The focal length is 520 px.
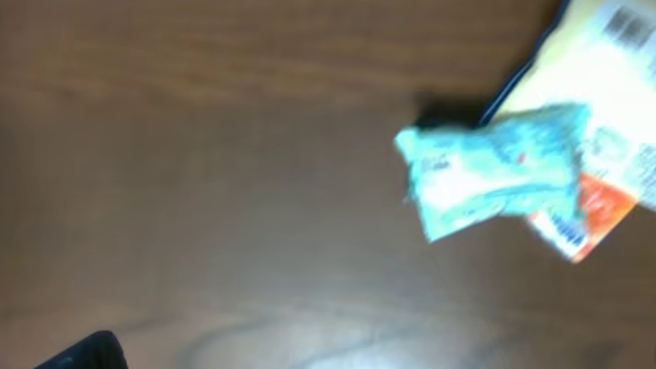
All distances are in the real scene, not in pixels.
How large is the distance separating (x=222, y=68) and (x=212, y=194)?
0.106 m

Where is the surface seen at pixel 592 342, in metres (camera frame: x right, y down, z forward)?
(0.201, 0.120, 0.378)

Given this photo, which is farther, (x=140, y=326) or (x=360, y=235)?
(x=140, y=326)

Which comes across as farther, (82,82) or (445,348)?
(82,82)

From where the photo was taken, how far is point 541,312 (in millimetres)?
387

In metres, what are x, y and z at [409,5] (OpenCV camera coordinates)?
(0.066, -0.143, 0.407)

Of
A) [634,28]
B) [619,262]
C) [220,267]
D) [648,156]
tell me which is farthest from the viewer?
[220,267]

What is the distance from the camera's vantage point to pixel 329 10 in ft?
1.384

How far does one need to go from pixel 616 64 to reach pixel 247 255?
31.0cm

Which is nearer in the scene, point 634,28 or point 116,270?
point 634,28

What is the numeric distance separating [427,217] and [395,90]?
0.109 m

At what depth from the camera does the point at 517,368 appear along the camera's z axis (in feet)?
1.285

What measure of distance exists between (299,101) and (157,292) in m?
0.203

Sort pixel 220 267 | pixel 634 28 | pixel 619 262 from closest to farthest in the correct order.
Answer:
pixel 634 28 → pixel 619 262 → pixel 220 267

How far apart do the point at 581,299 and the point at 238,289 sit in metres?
0.273

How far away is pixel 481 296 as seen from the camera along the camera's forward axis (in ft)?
1.303

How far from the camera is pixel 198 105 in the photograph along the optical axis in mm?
449

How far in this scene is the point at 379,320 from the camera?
0.416 metres

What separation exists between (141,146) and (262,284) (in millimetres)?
157

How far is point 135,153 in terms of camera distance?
0.463m

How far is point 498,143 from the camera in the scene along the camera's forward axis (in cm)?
33.5

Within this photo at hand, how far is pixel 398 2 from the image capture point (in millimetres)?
409

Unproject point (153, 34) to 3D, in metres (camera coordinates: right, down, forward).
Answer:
(-0.148, -0.129, 0.458)
